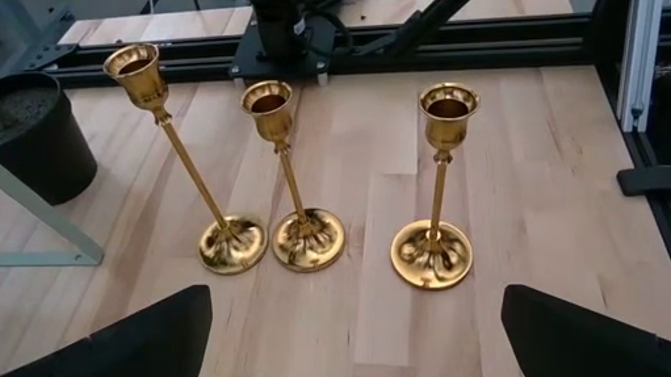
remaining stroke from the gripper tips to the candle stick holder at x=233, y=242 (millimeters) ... 263
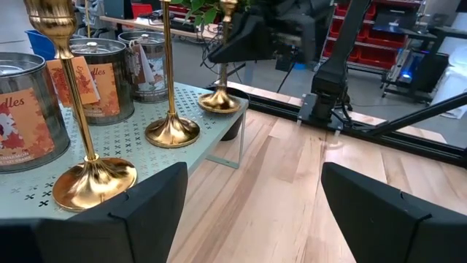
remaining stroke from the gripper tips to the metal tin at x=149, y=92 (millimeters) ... 259
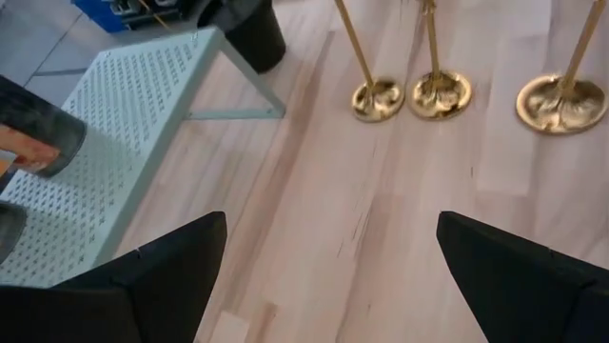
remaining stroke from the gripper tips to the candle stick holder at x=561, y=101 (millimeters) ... 186
